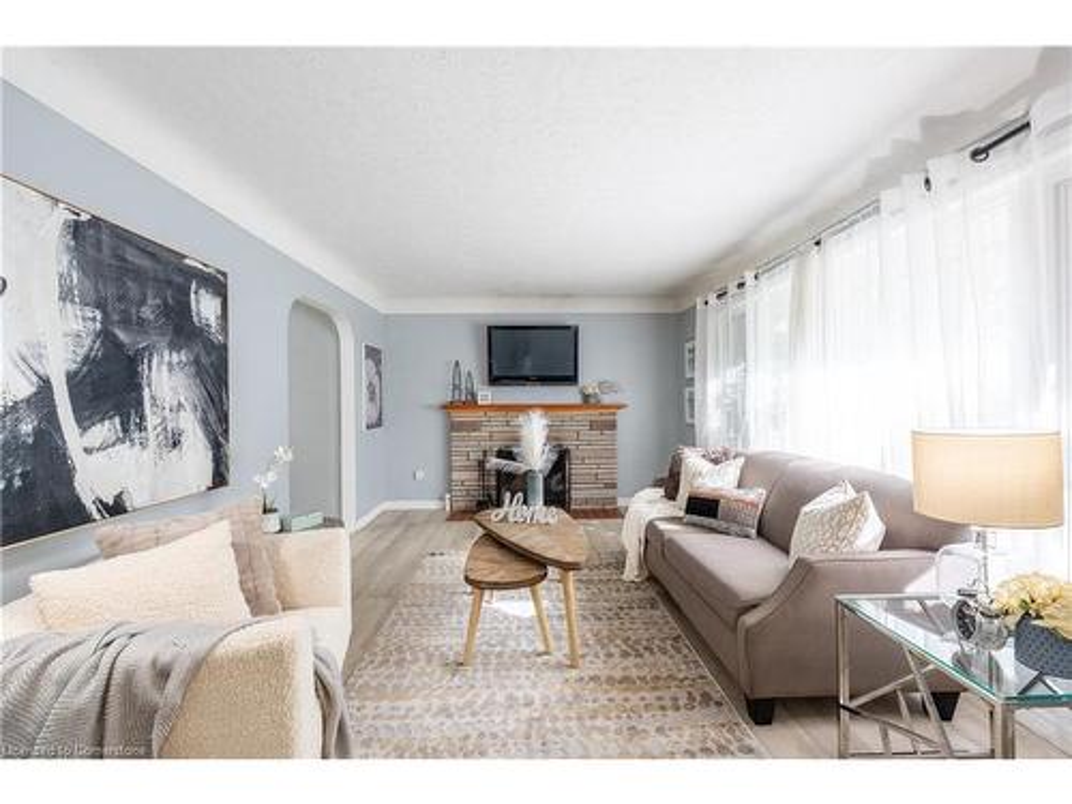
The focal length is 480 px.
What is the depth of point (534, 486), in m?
2.85
